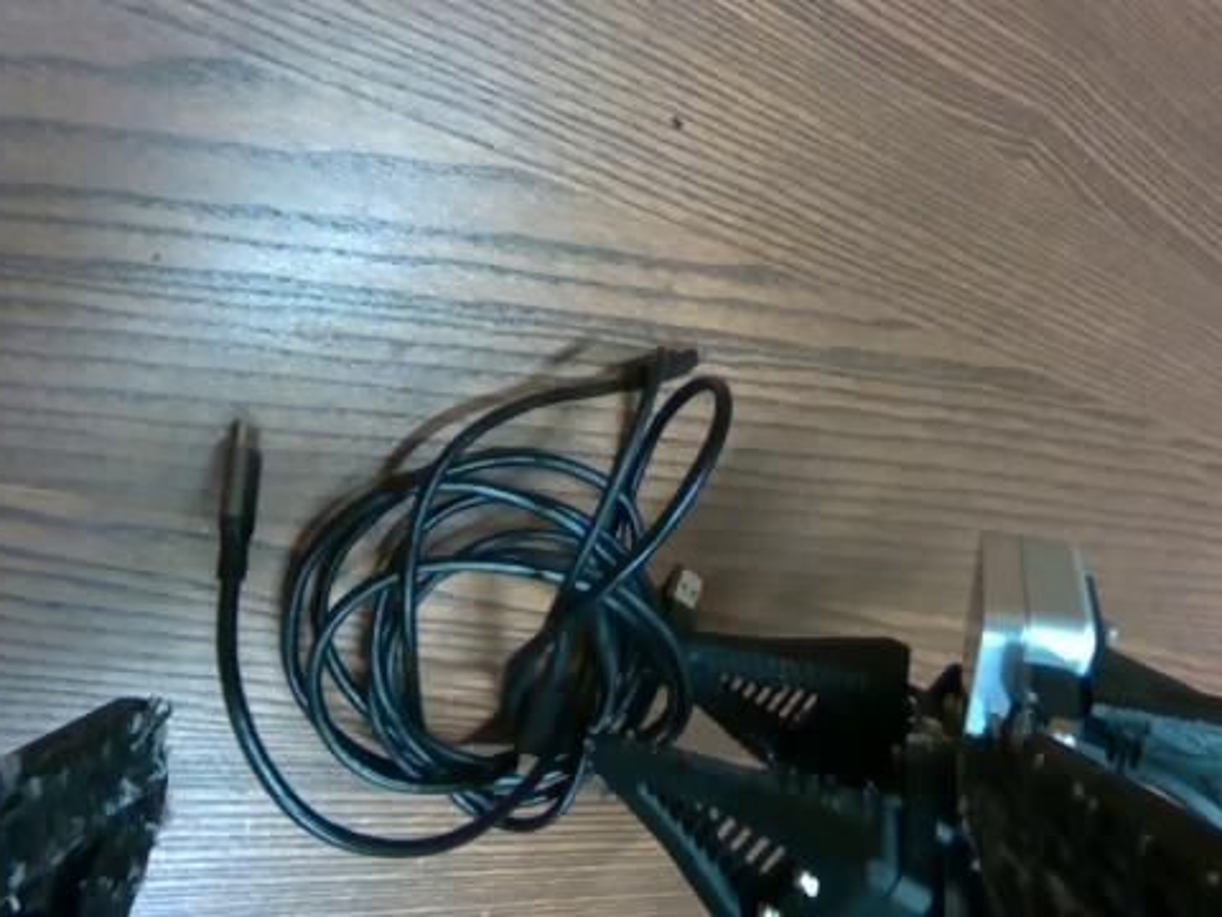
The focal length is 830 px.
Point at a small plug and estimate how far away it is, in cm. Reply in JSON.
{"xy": [238, 500], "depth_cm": 23.0}
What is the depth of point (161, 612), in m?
0.229
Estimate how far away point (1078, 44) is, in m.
0.351
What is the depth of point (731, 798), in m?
0.220
